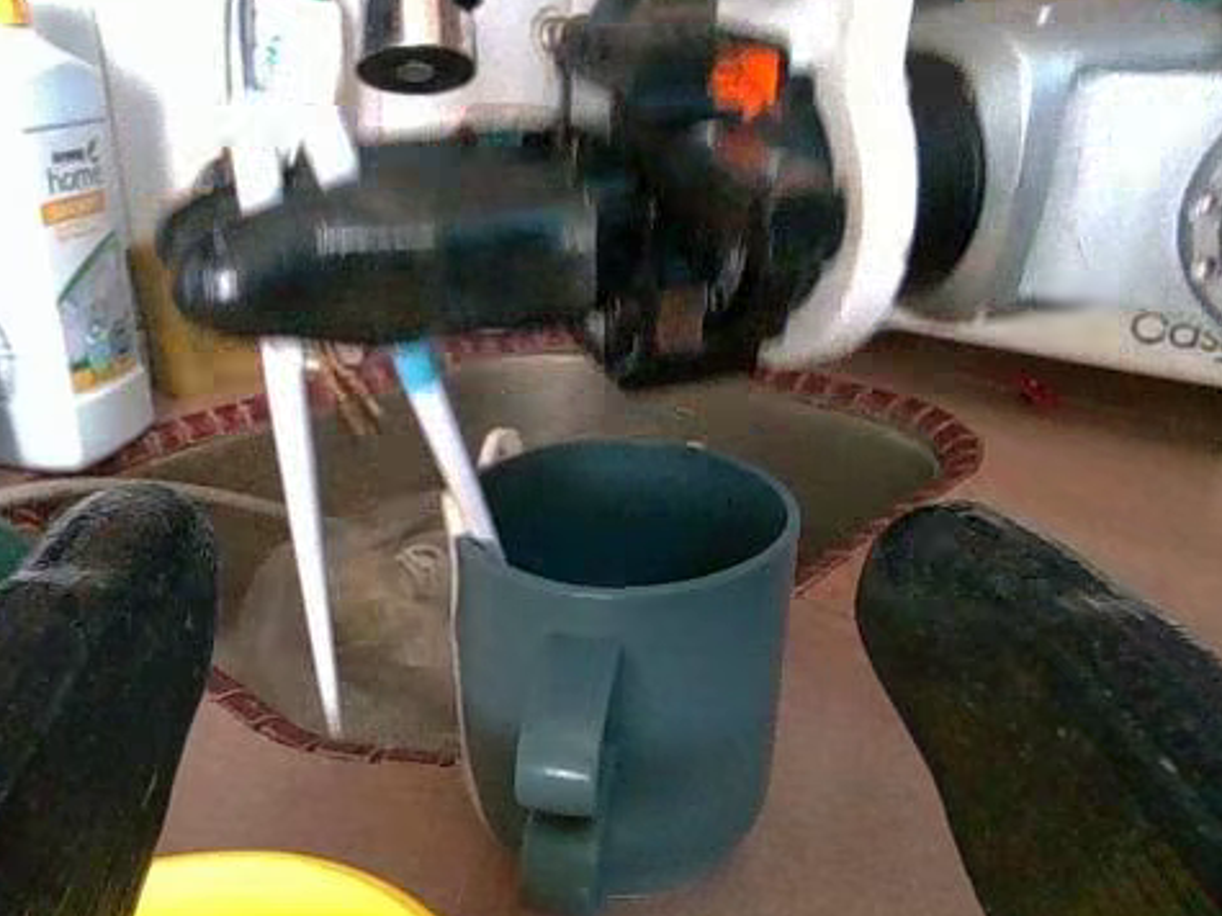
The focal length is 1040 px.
The dark teal mug measures seventy-four millimetres across.
Along its longest axis, the dark teal mug measures one hundred twelve millimetres.
From the viewpoint of this photo, the dark teal mug is two hundred twelve millimetres away.
